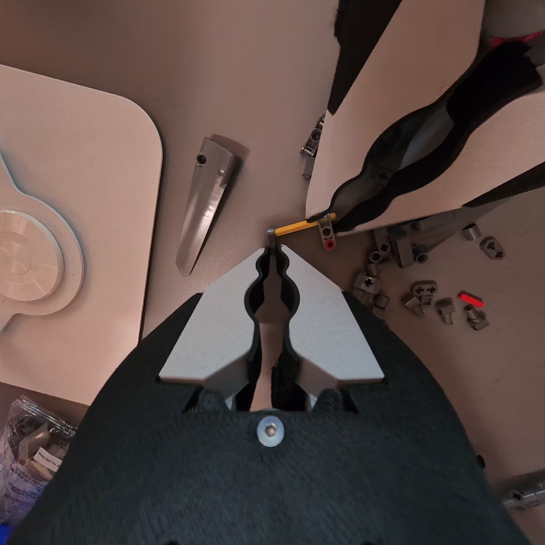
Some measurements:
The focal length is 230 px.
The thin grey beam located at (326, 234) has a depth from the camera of 143 millimeters.
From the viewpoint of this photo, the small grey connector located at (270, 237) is 146 millimeters away.
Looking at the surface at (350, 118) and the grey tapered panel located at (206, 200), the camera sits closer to the surface at (350, 118).
